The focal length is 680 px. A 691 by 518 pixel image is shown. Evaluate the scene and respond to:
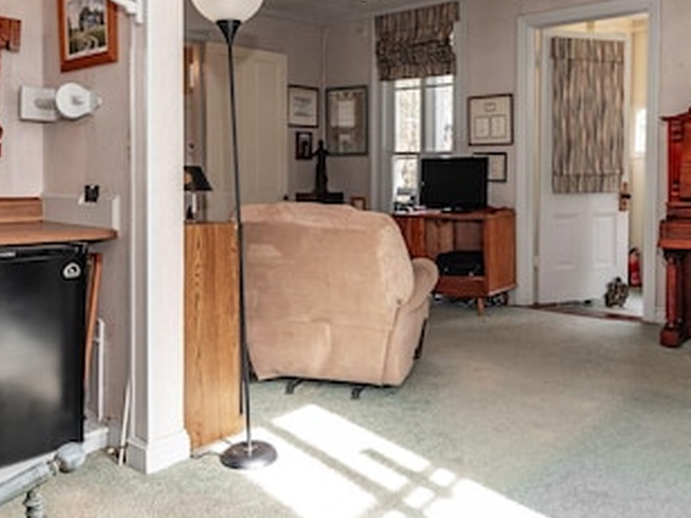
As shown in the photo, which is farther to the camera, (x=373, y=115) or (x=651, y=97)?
(x=373, y=115)

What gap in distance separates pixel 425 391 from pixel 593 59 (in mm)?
3820

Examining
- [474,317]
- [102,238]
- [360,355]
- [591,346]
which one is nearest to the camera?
[102,238]

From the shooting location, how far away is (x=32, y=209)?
3.15 meters

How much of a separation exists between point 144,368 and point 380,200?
4384mm

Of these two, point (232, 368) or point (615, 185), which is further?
point (615, 185)

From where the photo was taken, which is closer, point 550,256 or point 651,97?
point 651,97

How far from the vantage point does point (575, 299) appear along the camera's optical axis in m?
6.15

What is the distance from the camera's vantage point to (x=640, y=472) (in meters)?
2.68

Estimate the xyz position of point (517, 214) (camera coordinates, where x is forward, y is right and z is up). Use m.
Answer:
(5.88, 1.49, 0.41)

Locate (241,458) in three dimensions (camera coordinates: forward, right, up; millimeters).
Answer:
(2747, -408, -770)

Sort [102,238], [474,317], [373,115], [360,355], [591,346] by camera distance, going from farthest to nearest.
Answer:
[373,115], [474,317], [591,346], [360,355], [102,238]

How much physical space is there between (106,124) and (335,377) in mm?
1720

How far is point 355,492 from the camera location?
2541mm

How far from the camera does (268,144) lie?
20.3 feet

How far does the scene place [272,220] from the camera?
3418 mm

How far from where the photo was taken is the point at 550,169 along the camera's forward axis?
5870mm

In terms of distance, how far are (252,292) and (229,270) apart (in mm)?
599

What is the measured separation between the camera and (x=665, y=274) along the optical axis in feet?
16.2

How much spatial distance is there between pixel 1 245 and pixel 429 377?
7.69ft

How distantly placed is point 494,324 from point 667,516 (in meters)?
2.90

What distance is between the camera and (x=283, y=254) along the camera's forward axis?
3.44 metres

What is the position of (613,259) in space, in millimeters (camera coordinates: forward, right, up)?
(6372, 2510, 19)
